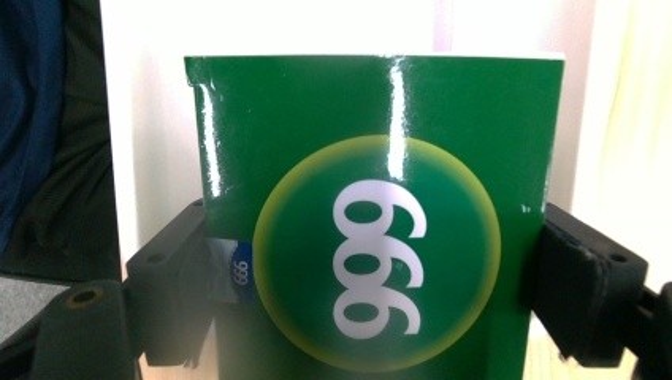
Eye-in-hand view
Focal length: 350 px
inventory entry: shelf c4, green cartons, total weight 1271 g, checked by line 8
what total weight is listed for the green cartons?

the entry lists a total weight of 1271 g.

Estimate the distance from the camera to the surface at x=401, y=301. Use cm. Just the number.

7.6

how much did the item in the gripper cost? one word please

unknown

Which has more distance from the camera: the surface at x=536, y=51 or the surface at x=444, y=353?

surface at x=536, y=51

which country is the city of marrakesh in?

it's in morocco

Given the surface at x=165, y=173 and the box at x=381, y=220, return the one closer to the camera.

box at x=381, y=220

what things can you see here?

a green box with pale digits on it, black gripper jaws, a white surface or container behind it, and some dark fabric at the left.

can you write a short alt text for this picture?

a shiny green box with a round logo sits between two black gripper jaws.

